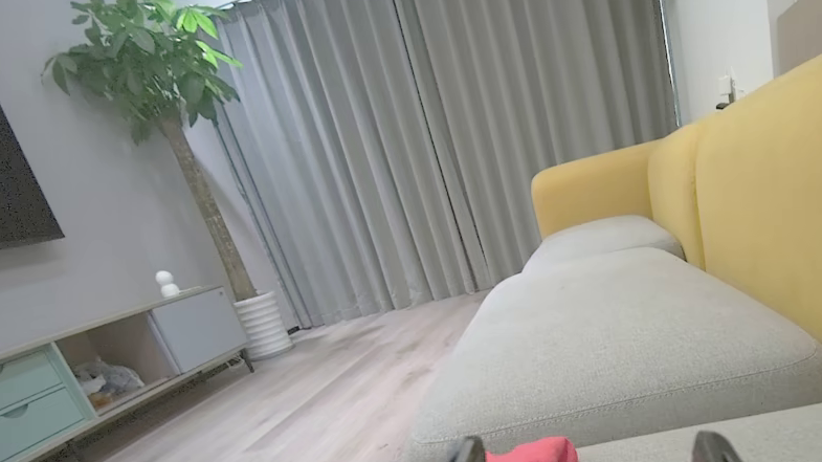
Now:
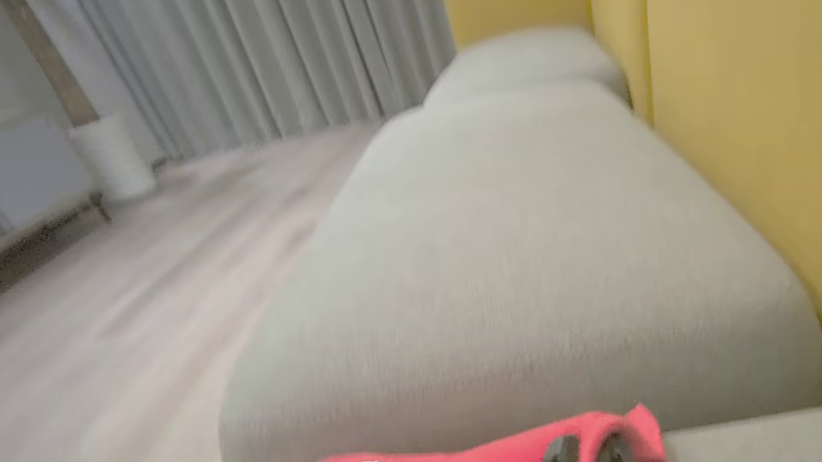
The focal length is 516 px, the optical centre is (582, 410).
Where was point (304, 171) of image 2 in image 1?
[413, 331]
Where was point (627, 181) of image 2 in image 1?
[690, 298]
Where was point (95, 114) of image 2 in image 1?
[254, 291]
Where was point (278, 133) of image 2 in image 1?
[391, 306]
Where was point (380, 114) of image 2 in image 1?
[475, 290]
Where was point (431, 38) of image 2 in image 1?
[520, 233]
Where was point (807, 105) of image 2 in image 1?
[814, 233]
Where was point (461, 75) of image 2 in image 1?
[553, 249]
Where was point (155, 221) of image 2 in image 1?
[292, 370]
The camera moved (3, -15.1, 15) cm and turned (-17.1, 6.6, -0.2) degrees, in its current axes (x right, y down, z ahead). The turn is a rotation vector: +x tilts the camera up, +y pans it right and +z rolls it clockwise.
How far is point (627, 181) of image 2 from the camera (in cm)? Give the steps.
Same point in image 1: (690, 298)
Lens distortion: small
With the camera's turn undone = (690, 298) rotated by (17.1, -6.6, 0.2) degrees = (639, 124)
Parallax in y = 124 - 181 = -57 px
Pixels from centre = 124 - 410 = -286 px
Depth = (focal length * move down - pixels from centre * move ahead) / parallax = (516 * (-15.1) - (-286) * 15) / (-57) = (-7791.6 - (-4290)) / (-57) = -3501.6 / (-57) = 61.4 cm
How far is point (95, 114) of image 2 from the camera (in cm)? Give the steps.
Same point in image 1: (254, 291)
Lens distortion: too large to triangulate
Depth ~ 240.8 cm
